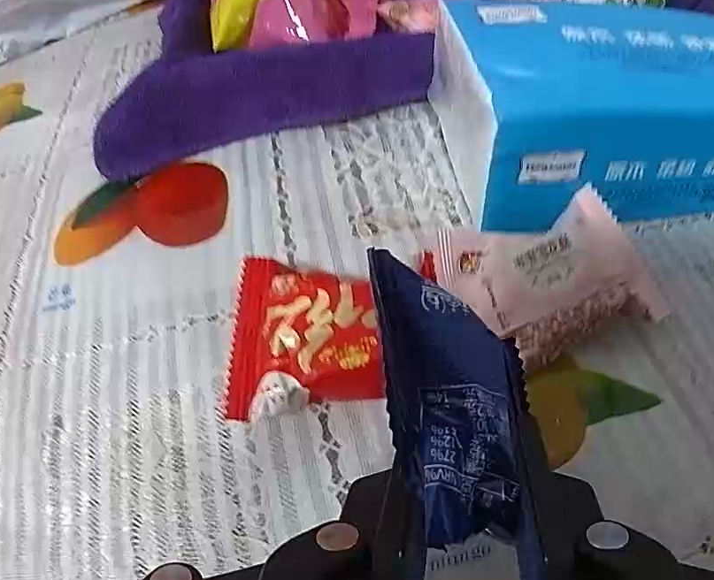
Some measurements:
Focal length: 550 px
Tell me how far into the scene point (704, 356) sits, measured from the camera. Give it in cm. It's roughly 15.9 cm from the lens.
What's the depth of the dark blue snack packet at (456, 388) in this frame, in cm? I'd estimate 11.7 cm.
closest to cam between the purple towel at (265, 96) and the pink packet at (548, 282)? It's the pink packet.
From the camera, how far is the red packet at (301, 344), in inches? Roughly 5.9 in.
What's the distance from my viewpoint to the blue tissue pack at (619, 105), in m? About 0.155 m.
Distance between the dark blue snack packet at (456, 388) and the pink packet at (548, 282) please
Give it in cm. Roughly 5.9 cm.
